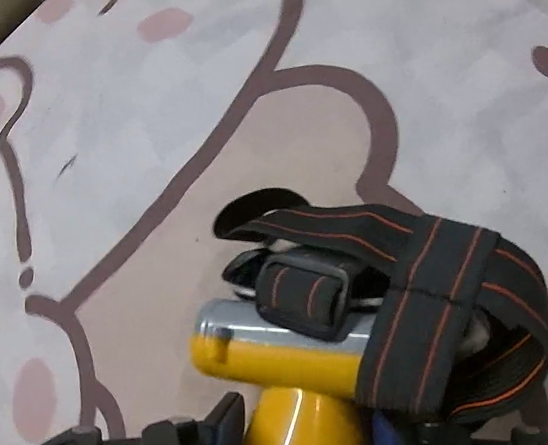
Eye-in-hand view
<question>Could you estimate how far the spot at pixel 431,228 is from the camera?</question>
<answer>roughly 10.8 centimeters</answer>
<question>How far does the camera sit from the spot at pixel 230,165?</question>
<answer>roughly 20.3 centimeters</answer>
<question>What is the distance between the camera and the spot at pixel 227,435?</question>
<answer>roughly 10.4 centimeters</answer>
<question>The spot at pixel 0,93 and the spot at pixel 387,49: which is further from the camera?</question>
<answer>the spot at pixel 0,93</answer>
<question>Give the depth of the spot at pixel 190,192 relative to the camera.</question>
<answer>roughly 20.7 centimeters</answer>
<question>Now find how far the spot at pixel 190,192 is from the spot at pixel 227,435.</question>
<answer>roughly 12.6 centimeters</answer>
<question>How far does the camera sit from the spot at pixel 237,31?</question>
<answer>roughly 22.8 centimeters</answer>
